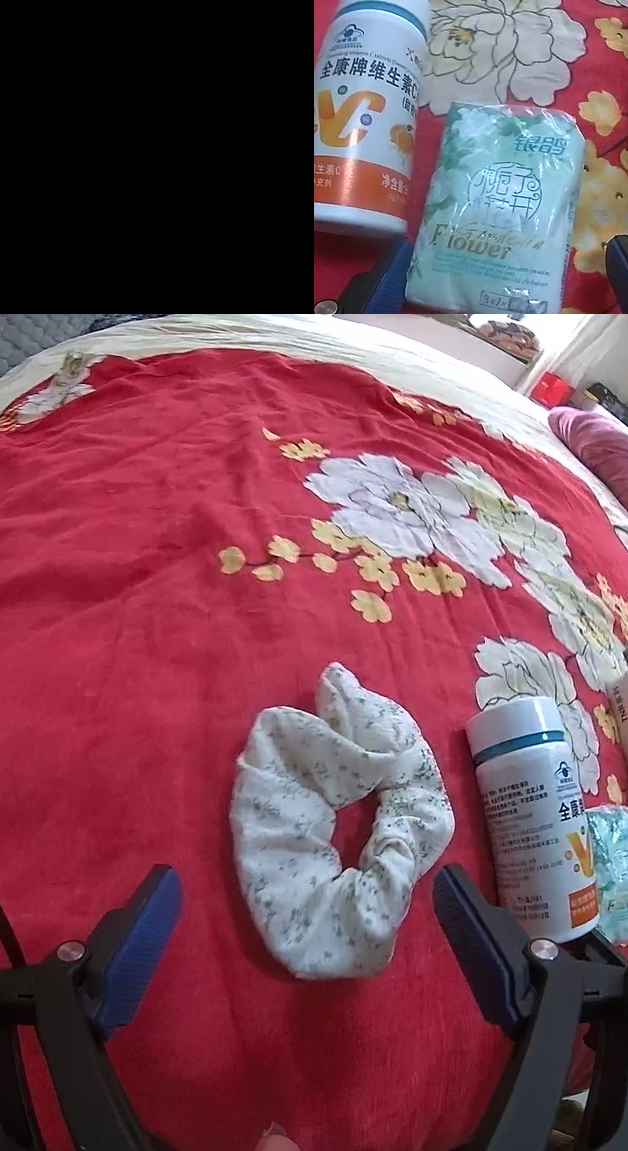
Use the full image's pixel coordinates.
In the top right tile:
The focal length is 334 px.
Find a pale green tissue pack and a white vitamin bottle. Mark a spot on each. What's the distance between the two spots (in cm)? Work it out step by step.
Pale green tissue pack: at (501, 209), depth ≈ 10.7 cm
White vitamin bottle: at (364, 113), depth ≈ 10.6 cm
Offset across the image ≈ 5.7 cm
Depth offset = 10.7 − 10.6 = 0.1 cm
Total distance = √(offset across the image² + depth offset²) = √(5.7² + 0.1²) = 5.7 cm
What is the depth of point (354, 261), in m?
0.12
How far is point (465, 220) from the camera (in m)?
0.10
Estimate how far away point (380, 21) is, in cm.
11.9
